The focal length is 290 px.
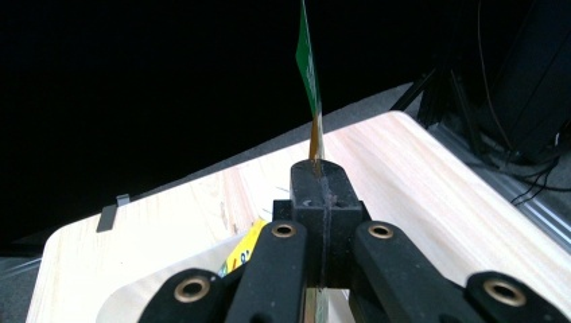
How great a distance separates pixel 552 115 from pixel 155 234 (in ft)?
4.297

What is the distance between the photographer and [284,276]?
0.183ft

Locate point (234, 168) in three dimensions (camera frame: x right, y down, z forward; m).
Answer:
(-0.081, 0.012, 0.476)

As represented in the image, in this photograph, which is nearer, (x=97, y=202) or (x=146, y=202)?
(x=146, y=202)

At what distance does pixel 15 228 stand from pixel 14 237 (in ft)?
0.184

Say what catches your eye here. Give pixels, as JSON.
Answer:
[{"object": "packet", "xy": [310, 74]}]

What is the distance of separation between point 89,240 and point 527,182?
1468mm

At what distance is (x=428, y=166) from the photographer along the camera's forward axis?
43.4 cm

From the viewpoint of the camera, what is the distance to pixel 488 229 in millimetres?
355

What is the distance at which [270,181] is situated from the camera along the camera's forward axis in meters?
0.450

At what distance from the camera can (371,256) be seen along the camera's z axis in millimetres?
61

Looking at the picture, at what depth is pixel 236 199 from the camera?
1.419 feet

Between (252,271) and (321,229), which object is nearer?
(252,271)

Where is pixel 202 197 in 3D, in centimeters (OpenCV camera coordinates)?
(-12.5, 5.4, 44.5)

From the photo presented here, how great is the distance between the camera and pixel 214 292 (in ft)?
0.177

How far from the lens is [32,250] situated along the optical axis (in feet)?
3.728

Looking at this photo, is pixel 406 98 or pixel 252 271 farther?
pixel 406 98

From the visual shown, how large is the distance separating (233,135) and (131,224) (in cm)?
62.6
